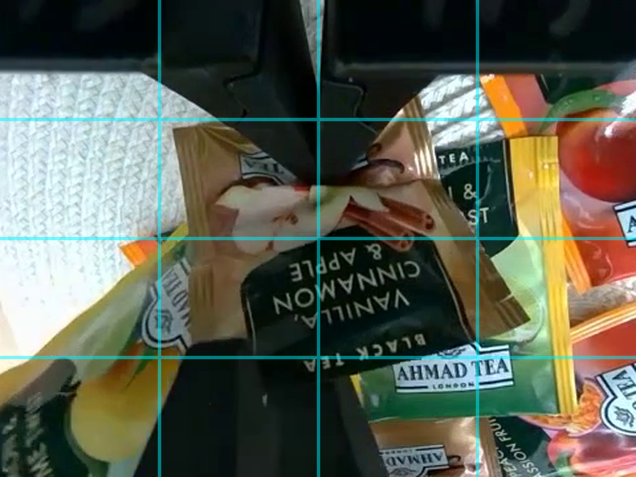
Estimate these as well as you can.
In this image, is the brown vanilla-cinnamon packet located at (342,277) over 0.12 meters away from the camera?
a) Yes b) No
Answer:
b) No
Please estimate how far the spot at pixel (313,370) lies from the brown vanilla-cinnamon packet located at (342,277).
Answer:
0.019 meters
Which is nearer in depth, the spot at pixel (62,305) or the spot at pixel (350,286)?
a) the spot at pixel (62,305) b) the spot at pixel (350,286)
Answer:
b) the spot at pixel (350,286)
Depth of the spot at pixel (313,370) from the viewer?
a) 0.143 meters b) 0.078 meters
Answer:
b) 0.078 meters
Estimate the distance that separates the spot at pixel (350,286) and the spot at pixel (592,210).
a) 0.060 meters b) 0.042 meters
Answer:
a) 0.060 meters
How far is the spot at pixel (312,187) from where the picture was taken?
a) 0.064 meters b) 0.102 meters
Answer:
b) 0.102 meters
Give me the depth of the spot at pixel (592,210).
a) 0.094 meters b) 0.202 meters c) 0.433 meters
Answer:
a) 0.094 meters
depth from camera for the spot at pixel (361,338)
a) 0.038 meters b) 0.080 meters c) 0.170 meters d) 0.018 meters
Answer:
b) 0.080 meters
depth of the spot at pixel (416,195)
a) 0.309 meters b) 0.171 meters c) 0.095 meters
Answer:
c) 0.095 meters
